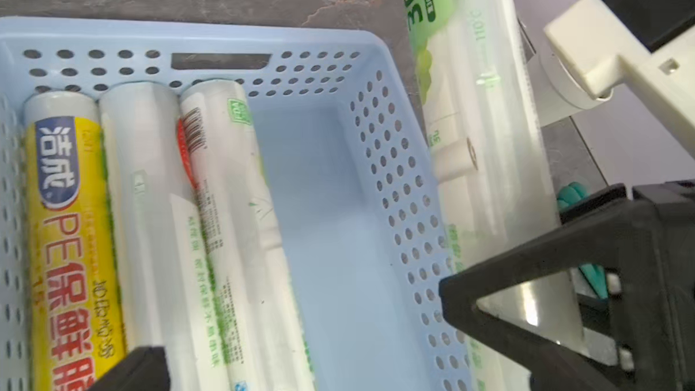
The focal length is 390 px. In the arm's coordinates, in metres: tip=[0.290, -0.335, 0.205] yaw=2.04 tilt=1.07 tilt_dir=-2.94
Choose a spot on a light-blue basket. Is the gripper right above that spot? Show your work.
Light-blue basket: pixel (343, 147)
Spot straight below the gripper: (223, 382)
Offset right in the picture ≈ 0.090 m
Offset up in the picture ≈ 0.177 m
Picture right, in the arm's axes = (cos(yaw), sin(yaw)) = (cos(2.04), sin(2.04)) = (-0.452, 0.892)
Picture up, in the arm's axes = (-sin(yaw), cos(yaw)) = (-0.892, -0.452)
Move = offset right × picture right + offset up × picture up = 0.090 × (-0.452, 0.892) + 0.177 × (-0.892, -0.452) = (-0.199, 0.000) m
Goal = tip + move = (0.290, -0.335) + (-0.199, 0.000) = (0.091, -0.335) m
Distance to move = √((-0.199)² + 0.000²) = 0.199 m
Lined up (within 0.02 m)? 0.199 ≥ 0.02, so no
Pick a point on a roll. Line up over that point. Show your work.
Roll: pixel (170, 316)
Spot straight below the gripper: (223, 382)
Offset right in the picture ≈ -0.032 m
Offset up in the picture ≈ 0.029 m
Picture right, in the arm's axes = (cos(yaw), sin(yaw)) = (cos(2.04), sin(2.04)) = (-0.452, 0.892)
Picture up, in the arm's axes = (-sin(yaw), cos(yaw)) = (-0.892, -0.452)
Move = offset right × picture right + offset up × picture up = -0.032 × (-0.452, 0.892) + 0.029 × (-0.892, -0.452) = (-0.011, -0.042) m
Goal = tip + move = (0.290, -0.335) + (-0.011, -0.042) = (0.279, -0.377) m
Distance to move = √((-0.011)² + (-0.042)²) = 0.043 m
Lined up already (within 0.02 m)? 0.043 ≥ 0.02, so no
